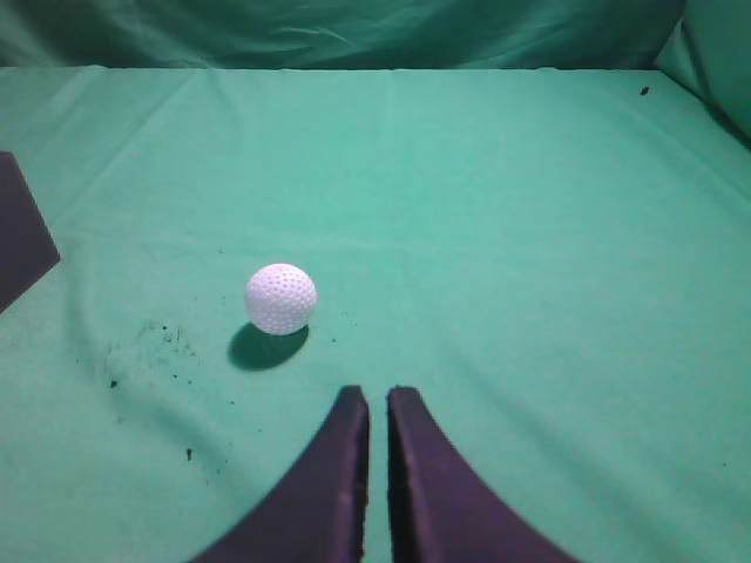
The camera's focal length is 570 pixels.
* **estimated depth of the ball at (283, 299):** 305 mm
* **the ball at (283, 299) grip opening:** 38 mm
